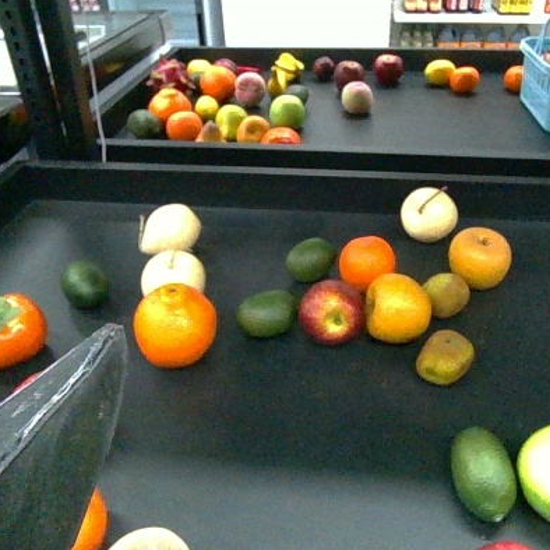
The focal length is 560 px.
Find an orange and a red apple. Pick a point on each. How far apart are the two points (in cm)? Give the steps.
Orange: pixel (173, 323), depth ~ 62.1 cm
Red apple: pixel (332, 305), depth ~ 66.3 cm
Gap in the image plane ~ 18.0 cm
Depth gap = 66.3 - 62.1 = 4.2 cm
Straight-line distance = sqrt(gap in the image plane**2 + depth gap**2) = sqrt(18.0**2 + 4.2**2) = 18.5 cm
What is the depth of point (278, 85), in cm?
147.8
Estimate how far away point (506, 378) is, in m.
0.644
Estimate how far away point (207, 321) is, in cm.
64.4
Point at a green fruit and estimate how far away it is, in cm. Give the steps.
Pixel: (485, 479)
Edges: (454, 480), (513, 468)
Size in pixels = sqrt((513 - 454)**2 + (480 - 468)**2) = 60 px
Actual size ~ 5.5 cm
Distance = focal length * actual size / size in pixels = 560 * 5.5 / 60 = 51.3 cm
